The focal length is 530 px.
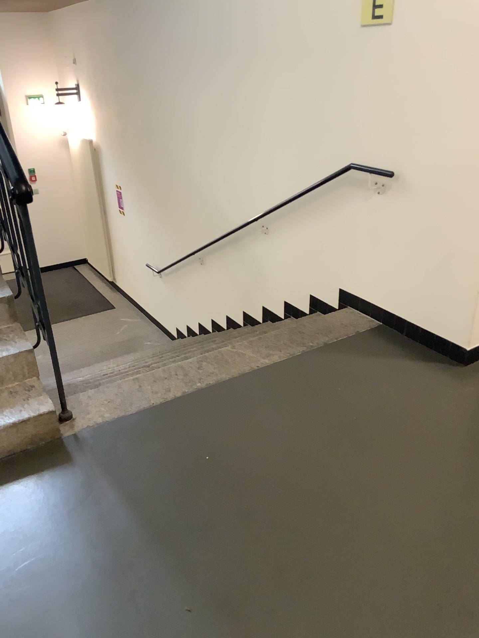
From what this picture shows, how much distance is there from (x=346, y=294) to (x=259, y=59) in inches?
66.2

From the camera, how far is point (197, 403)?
8.21ft

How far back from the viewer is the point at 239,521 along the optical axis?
185 centimetres

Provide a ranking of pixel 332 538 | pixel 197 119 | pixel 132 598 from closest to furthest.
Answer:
1. pixel 132 598
2. pixel 332 538
3. pixel 197 119

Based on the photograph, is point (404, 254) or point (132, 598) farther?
point (404, 254)

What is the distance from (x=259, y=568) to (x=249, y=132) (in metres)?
3.04

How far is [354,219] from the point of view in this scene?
10.4 ft

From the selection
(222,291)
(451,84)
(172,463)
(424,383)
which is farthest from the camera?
(222,291)

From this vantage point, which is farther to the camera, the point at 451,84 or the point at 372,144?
the point at 372,144

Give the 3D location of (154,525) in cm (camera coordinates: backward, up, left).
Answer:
(-184, -74, 29)

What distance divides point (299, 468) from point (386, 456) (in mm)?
362

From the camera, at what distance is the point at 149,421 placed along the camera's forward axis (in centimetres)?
238

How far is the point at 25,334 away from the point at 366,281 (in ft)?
6.38

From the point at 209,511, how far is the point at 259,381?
34.5 inches

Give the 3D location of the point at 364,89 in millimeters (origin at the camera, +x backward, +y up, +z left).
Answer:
(-2838, 1194, -675)

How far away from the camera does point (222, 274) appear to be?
4.75 metres

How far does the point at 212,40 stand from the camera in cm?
400

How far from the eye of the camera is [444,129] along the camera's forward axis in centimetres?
247

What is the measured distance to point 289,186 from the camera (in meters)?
3.60

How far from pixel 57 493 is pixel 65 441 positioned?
31 centimetres

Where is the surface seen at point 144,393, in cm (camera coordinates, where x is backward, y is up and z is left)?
(-256, -40, 45)

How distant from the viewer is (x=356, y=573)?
5.42 feet
